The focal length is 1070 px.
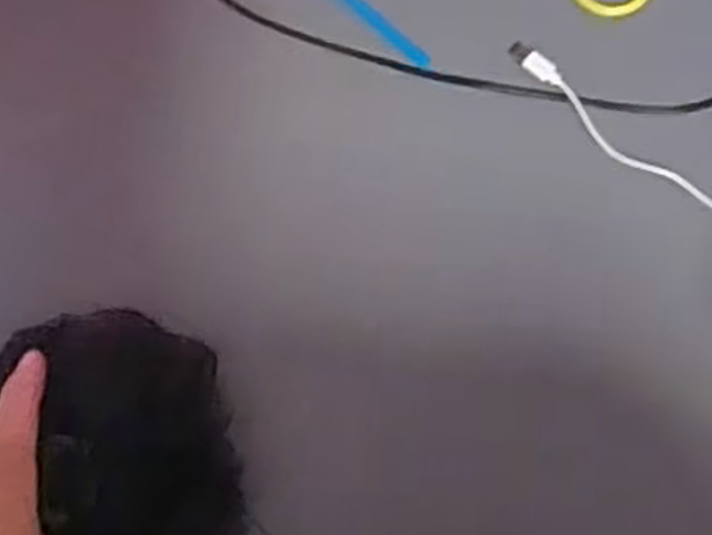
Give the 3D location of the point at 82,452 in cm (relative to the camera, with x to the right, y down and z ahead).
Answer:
(-10.2, 6.9, 41.4)

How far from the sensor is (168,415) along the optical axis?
0.42 meters

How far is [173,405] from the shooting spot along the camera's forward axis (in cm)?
42.2

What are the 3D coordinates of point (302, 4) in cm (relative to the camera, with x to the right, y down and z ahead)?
(-2.5, -12.3, 49.6)

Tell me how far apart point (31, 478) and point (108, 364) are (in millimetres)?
49

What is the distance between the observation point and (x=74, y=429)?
41.6 centimetres

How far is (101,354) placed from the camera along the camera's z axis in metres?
0.42

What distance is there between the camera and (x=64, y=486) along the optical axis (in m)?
0.41

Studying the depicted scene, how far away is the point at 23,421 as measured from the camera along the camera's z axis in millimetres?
417

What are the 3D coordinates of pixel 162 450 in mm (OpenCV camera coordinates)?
(-73, 69, 418)

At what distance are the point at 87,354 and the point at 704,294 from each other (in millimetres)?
264

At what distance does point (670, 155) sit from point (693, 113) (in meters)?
0.03

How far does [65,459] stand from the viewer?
413 millimetres

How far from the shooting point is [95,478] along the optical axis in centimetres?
41.1

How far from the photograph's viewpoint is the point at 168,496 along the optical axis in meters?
0.42
